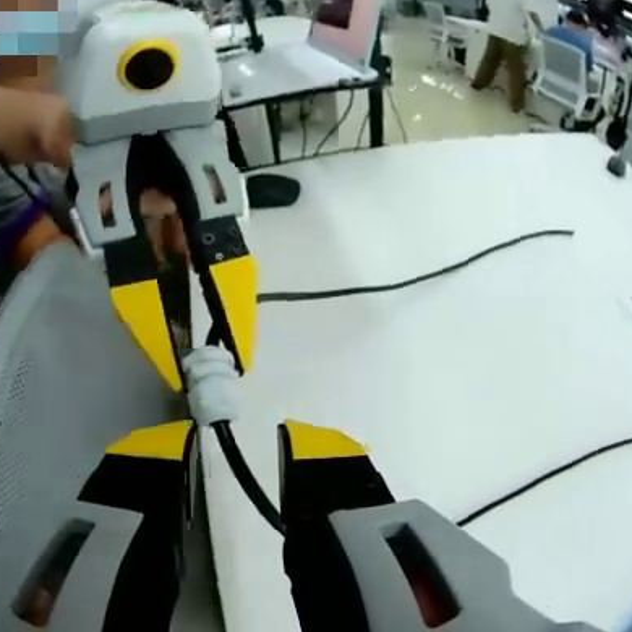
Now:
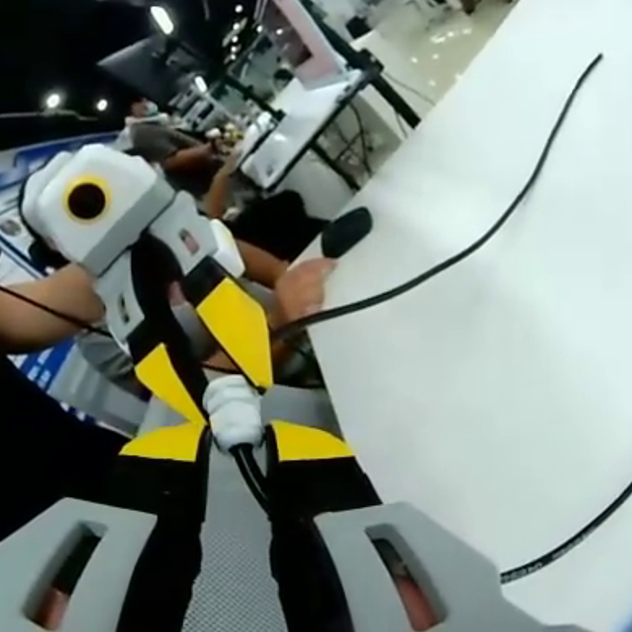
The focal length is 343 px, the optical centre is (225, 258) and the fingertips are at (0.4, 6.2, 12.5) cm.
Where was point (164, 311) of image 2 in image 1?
[141, 224]
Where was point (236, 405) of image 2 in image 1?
[227, 382]
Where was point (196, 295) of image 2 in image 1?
[208, 249]
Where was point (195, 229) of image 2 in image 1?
[224, 174]
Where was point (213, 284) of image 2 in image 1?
[233, 251]
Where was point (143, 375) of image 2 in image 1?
[119, 301]
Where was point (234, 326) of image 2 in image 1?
[242, 305]
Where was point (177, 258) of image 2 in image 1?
[194, 192]
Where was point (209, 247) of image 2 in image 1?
[236, 206]
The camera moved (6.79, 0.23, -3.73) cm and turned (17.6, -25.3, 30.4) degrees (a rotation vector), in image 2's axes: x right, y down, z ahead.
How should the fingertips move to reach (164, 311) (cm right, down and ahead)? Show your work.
Same point in image 1: (141, 224)
Lens distortion: small
Without the rotation = (141, 224) rotated by (-17.6, 25.3, -30.4) degrees = (312, 335)
Disparity in x = 312 - 164 = 148 px
Pixels from centre = 312 - 225 = 87 px
Depth = (focal length * move right - pixels from centre * move ahead) / disparity = (343 * 6.79 - 87 * (-3.73)) / 148 = (2328.97 - (-324.51)) / 148 = 2653.48 / 148 = 17.9 cm
Right of the camera = (x - centre x) * depth / focal length = (164 - 225) * 17.9 / 343 = -3.2 cm
Down from the camera = (y - centre y) * depth / focal length = (311 - 258) * 17.9 / 343 = 2.8 cm
Offset = (right, down, depth) - fingertips = (-3.2, 2.8, 17.9) - (0.4, 6.2, 12.5) = (-3.6, -3.4, 5.4) cm
Would the fingertips close on that exact spot? no
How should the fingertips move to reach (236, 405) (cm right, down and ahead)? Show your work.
Same point in image 1: (227, 382)
Lens distortion: small
Without the rotation = (227, 382) rotated by (-17.6, 25.3, -30.4) degrees = (527, 478)
Disparity in x = 527 - 236 = 291 px
Pixels from centre = 527 - 225 = 302 px
Depth = (focal length * move right - pixels from centre * move ahead) / disparity = (343 * 6.79 - 302 * (-3.73)) / 291 = (2328.97 - (-1126.46)) / 291 = 3455.43 / 291 = 11.9 cm
Right of the camera ~ 0.4 cm
Down from the camera ~ 5.5 cm
Offset = (right, down, depth) - fingertips = (0.4, 5.5, 11.9) - (0.4, 6.2, 12.5) = (0.0, -0.7, -0.6) cm
Would the fingertips close on that exact spot? yes
